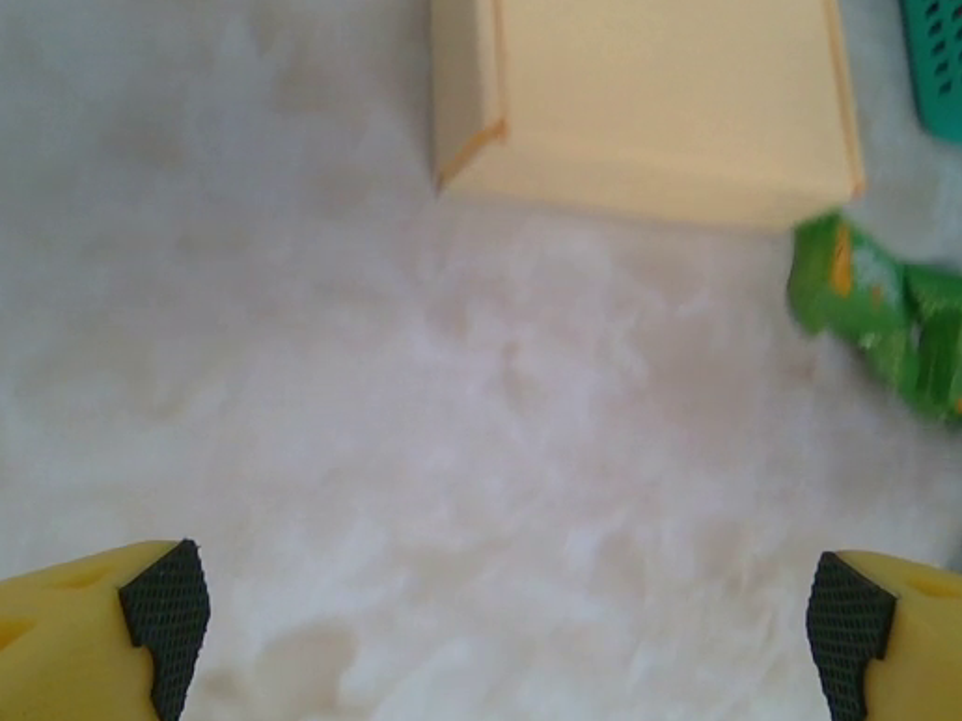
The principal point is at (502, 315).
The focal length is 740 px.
(1) The green snack packet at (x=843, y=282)'s position minus the fingertip position, in camera axes x right, y down, z forward, units of centimeters: what is it?
Solution: (13.2, -4.7, 19.1)
